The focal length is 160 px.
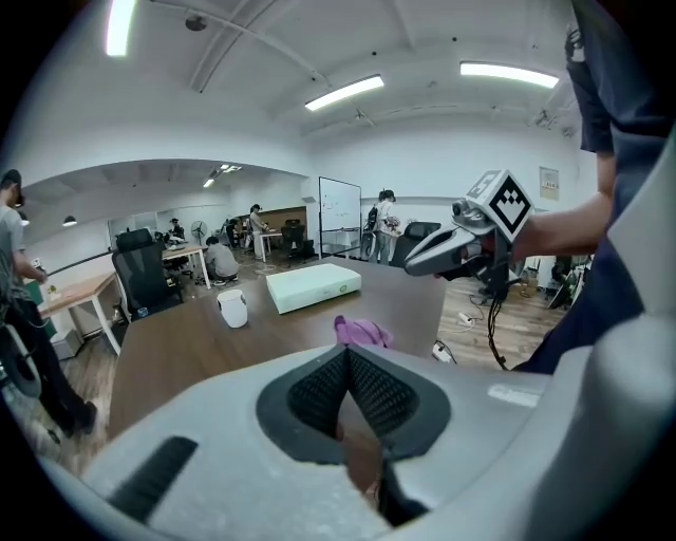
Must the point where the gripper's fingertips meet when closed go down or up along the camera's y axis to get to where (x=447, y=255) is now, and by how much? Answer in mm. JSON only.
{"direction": "up", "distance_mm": 69}

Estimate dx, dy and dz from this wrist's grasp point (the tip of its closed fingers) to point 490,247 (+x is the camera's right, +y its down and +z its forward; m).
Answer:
(0.186, -0.079, 0.056)

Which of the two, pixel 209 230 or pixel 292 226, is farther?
pixel 209 230

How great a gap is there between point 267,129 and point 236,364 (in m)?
3.870

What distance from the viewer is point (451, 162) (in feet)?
7.336

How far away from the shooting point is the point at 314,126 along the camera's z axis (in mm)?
2903

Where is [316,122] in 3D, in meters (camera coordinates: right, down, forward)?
(-0.600, -3.221, 2.794)

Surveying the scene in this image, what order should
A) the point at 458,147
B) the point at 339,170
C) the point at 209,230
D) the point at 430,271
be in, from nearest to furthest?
the point at 430,271 → the point at 458,147 → the point at 339,170 → the point at 209,230

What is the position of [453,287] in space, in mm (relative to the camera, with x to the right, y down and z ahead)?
(1788, 342, 2281)

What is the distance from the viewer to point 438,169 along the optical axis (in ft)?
7.895

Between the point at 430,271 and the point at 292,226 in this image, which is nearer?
the point at 430,271

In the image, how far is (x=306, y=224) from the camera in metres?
4.077

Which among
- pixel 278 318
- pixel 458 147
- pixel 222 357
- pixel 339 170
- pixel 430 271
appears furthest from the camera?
pixel 339 170

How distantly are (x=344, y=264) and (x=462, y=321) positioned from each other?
1.562 meters

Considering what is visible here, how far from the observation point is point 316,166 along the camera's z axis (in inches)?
142.23

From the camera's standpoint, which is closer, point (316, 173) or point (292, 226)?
point (292, 226)

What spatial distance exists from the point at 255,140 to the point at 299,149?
1.142 m

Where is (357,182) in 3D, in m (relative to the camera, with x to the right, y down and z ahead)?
(0.312, -1.872, 3.275)

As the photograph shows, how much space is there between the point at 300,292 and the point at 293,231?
2.929 meters

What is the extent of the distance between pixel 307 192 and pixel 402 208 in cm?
234.3

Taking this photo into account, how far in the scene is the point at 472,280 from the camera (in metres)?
2.491

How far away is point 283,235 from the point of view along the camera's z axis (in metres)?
3.241

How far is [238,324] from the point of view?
0.398 m

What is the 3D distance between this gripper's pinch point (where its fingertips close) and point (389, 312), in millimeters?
406

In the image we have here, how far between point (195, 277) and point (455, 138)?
19.045 feet

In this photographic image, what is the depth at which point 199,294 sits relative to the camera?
207.7 centimetres

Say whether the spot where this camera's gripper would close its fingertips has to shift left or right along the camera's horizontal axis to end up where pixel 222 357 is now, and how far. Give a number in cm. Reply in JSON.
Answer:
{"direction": "left", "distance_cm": 29.0}
